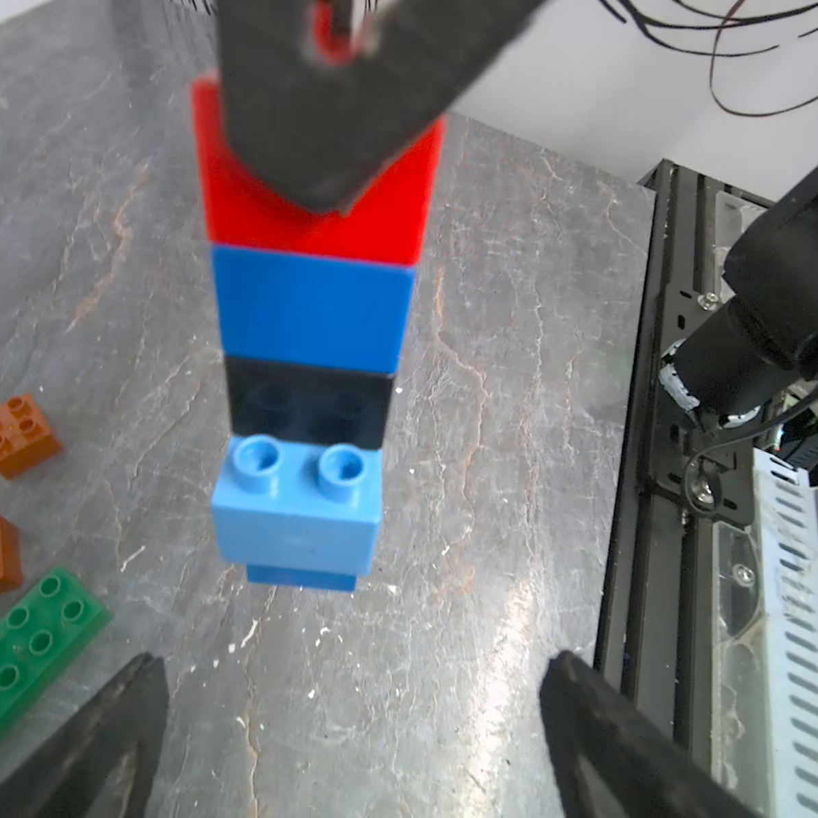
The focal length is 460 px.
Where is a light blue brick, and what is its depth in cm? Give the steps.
Position in the image: (298, 495)
Endpoints: (212, 495), (381, 514)
Span in pixels = sqrt((381 - 212)**2 + (514 - 495)**2) = 170 px
True span ~ 3.1 cm
Distance from the camera = focal length * true span / span in pixels = 460 * 3.1 / 170 = 8.4 cm
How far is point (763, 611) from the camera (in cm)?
26.9
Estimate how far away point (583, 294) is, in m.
0.396
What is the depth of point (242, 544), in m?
0.090
